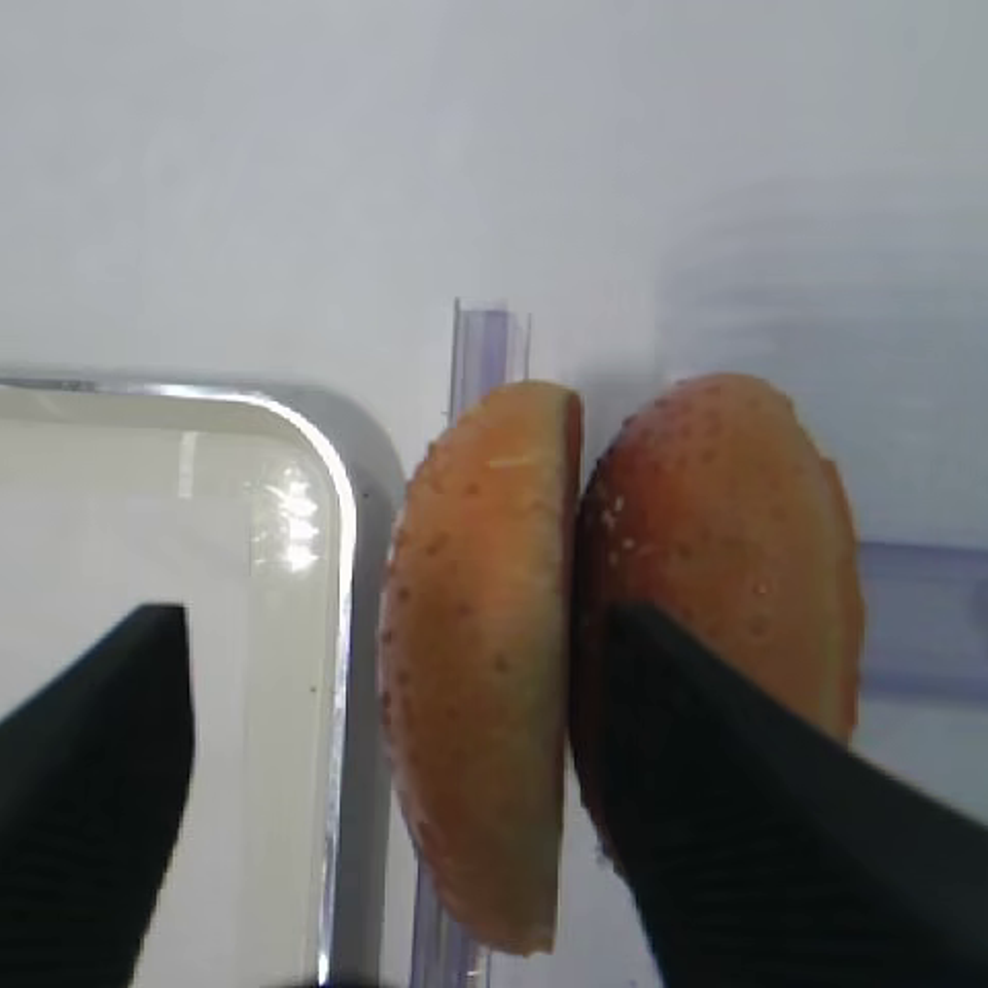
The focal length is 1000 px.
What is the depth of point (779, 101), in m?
0.225
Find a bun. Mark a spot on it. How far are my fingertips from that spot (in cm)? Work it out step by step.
Where the fingertips would meet: pixel (393, 667), depth ≈ 12.2 cm
Bun: pixel (476, 595), depth ≈ 13.4 cm
Forward = object depth − fingertip depth = 13.4 − 12.2 = 1.2 cm
Right of the fingertips ≈ 1.1 cm
Down from the fingertips ≈ -0.7 cm
Distance = √(forward² + right² + down²) = √(1.2² + 1.1² + (-0.7)²) = 1.8 cm
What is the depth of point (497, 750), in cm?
13.0
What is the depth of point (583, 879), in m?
0.239
